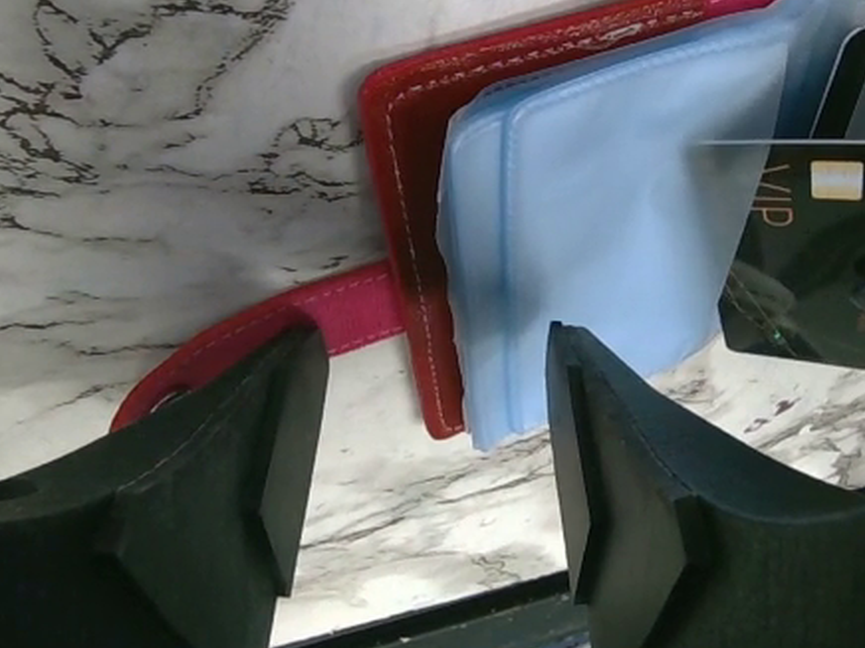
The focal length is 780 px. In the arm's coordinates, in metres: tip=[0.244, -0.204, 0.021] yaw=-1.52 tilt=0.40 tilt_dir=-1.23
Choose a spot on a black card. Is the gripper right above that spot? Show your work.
Black card: pixel (838, 205)
Going straight down, the gripper lands at: (421, 319)
Offset right in the image: about 0.080 m
Offset up in the image: about 0.018 m
Image right, in the arm's axes = (cos(yaw), sin(yaw)) = (cos(-1.52), sin(-1.52)) = (0.051, -0.999)
Image up, in the arm's axes = (-sin(yaw), cos(yaw)) = (0.999, 0.051)
Move = offset right * image right + offset up * image up = 0.080 * (0.051, -0.999) + 0.018 * (0.999, 0.051) = (0.022, -0.079) m
Target = tip + move = (0.244, -0.204) + (0.022, -0.079) = (0.266, -0.283) m
Distance to move = sqrt(0.022^2 + (-0.079)^2) = 0.082 m
Lined up (within 0.02 m)? 0.082 >= 0.02, so no
